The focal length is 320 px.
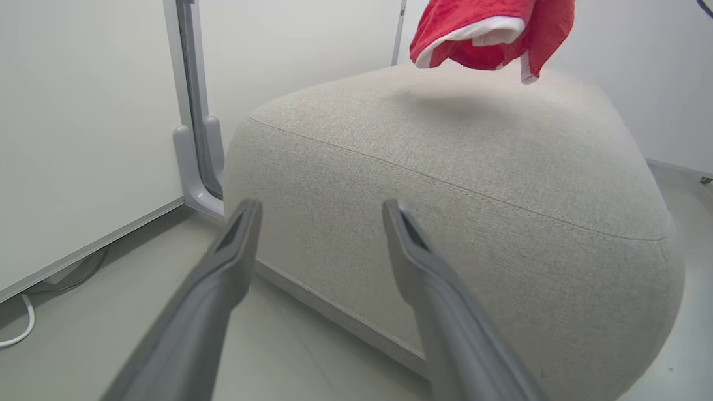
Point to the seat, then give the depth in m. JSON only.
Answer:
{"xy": [437, 175], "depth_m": 0.334}

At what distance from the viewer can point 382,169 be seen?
0.353 metres

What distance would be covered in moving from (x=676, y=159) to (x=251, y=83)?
4.624 ft

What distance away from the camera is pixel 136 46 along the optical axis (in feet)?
1.640

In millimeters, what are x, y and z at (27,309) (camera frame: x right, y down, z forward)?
(-573, 193, 497)

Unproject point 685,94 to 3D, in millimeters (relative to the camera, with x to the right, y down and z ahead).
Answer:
(1108, -355, 1072)

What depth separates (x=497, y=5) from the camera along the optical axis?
0.338 m

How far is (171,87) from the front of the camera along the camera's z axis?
58.6 centimetres

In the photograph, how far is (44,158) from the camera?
17.06 inches

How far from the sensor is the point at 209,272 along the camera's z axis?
7.4 cm

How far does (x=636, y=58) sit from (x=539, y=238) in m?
1.273

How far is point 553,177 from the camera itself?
12.62 inches

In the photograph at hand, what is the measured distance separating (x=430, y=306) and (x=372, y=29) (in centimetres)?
133.5

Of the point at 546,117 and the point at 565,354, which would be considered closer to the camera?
the point at 565,354

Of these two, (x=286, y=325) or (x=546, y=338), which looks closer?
(x=546, y=338)

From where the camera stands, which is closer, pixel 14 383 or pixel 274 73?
pixel 14 383

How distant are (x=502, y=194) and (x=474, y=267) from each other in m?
0.074

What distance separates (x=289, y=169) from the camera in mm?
403
